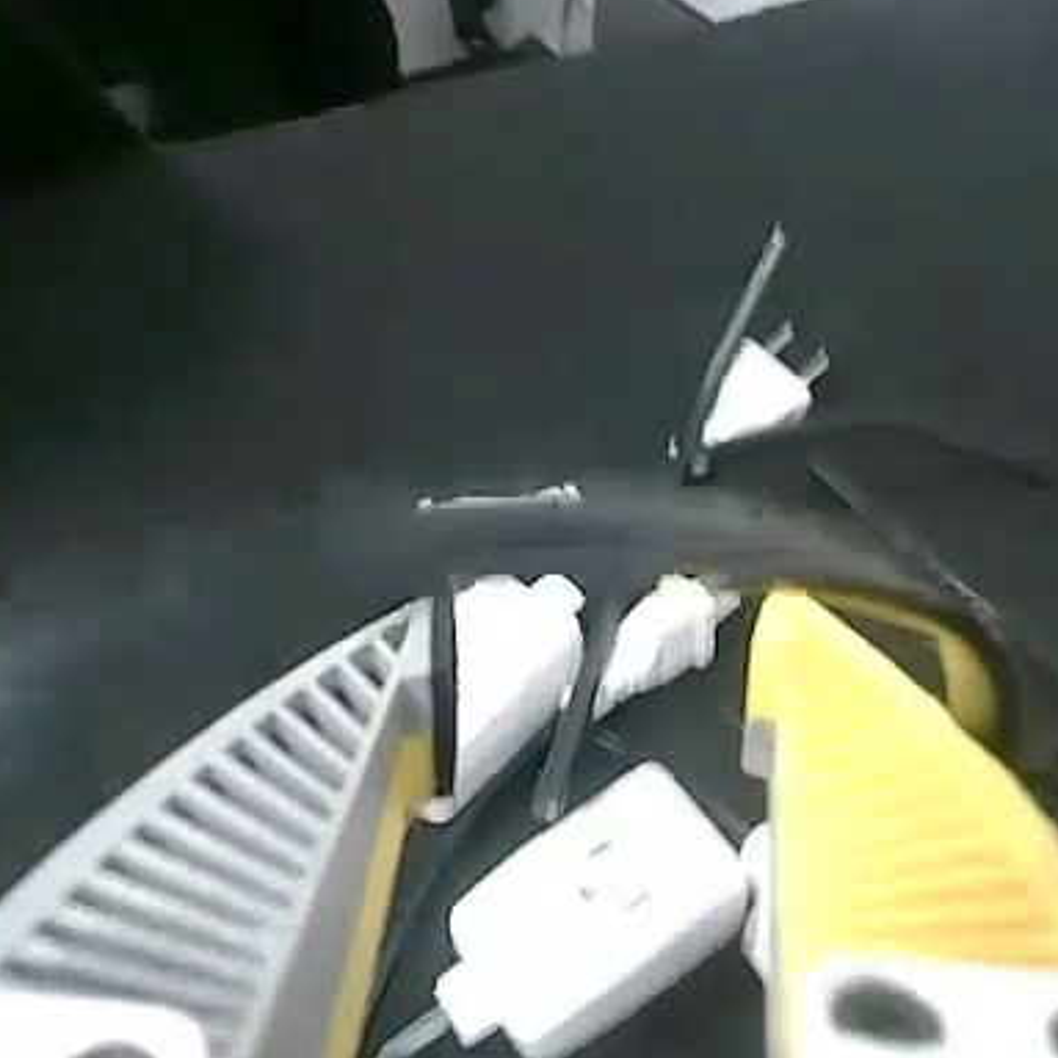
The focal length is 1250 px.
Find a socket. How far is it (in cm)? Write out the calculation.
Pixel: (592, 904)
Edges: (448, 1024), (716, 829)
Size in pixels = sqrt((716 - 448)^2 + (1024 - 829)^2) = 331 px
True size: about 5.8 cm
Depth = focal length * true size / size in pixels = 1250 * 5.8 / 331 = 21.9 cm
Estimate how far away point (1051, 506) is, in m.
0.31
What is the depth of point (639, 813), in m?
0.23
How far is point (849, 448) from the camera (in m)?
0.33
